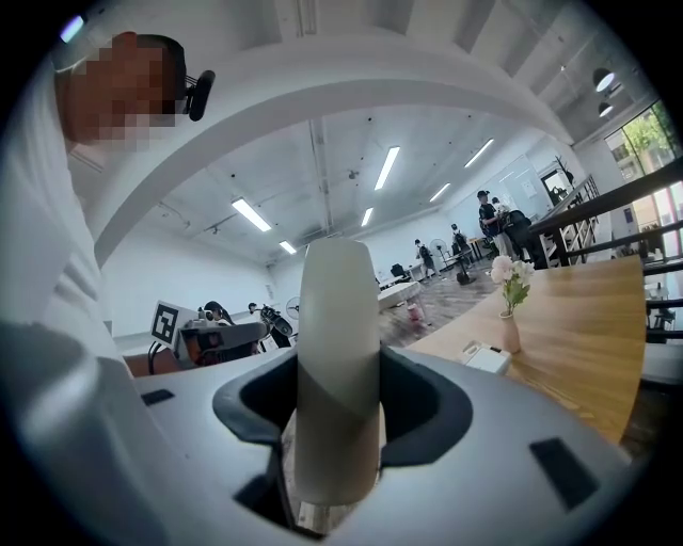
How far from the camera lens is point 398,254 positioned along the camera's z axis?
574.3cm

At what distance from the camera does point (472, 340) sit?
0.496m

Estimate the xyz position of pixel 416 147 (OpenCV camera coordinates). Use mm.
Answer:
(1945, -3146, 3356)

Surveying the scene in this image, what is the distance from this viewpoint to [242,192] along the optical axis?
2570mm

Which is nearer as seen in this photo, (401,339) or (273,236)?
(401,339)

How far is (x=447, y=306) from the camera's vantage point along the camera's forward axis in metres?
2.717

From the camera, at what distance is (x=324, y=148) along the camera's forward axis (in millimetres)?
2409

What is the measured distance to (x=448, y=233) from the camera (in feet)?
18.363

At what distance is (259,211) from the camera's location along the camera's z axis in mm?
3365

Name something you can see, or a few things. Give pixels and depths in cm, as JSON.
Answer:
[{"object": "handset", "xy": [336, 310], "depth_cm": 8.3}]

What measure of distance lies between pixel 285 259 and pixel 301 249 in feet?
2.439

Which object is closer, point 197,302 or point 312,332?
point 312,332

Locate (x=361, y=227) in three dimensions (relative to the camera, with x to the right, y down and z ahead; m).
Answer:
(0.746, -1.567, 5.894)

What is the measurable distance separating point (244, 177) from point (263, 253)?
3356 millimetres

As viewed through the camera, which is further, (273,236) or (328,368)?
(273,236)

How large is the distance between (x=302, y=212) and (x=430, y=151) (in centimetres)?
405.7

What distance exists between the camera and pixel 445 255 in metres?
5.523

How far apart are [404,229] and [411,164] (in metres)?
2.387
